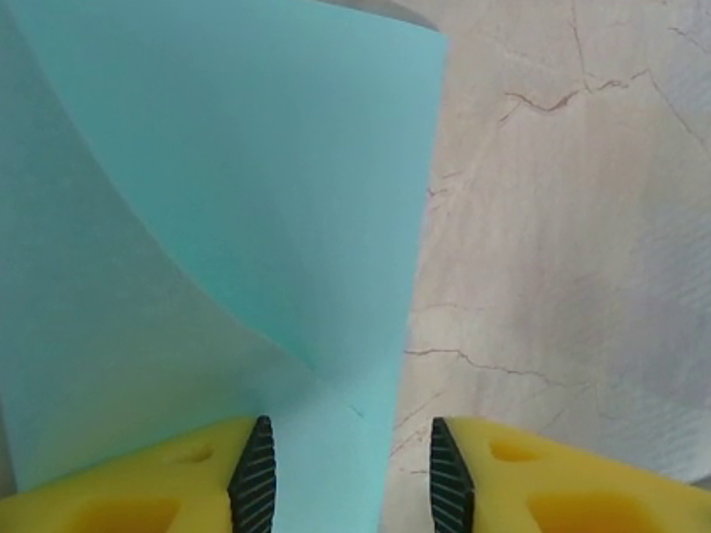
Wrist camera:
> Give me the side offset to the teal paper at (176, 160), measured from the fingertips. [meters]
Left: 0.020m
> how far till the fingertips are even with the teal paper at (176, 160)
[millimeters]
5mm
